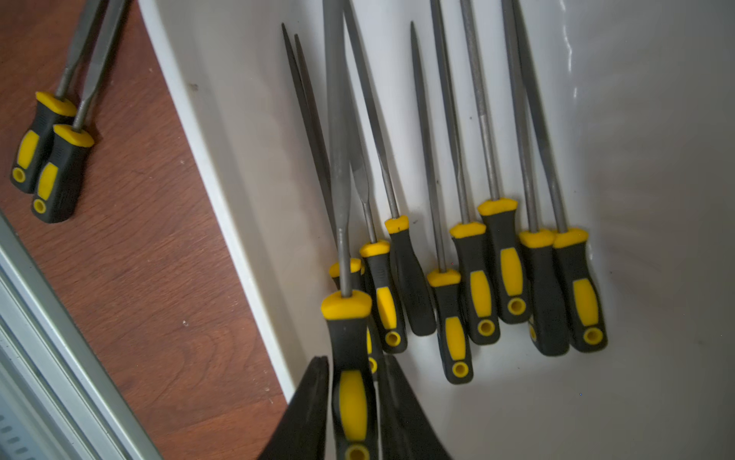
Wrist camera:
[INFO] the handle at 588,331 fingertip range: 11.7 centimetres
[INFO] left/right shift for the white storage box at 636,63: right 10.5 centimetres
[INFO] end effector approach offset of the white storage box: 5.2 centimetres
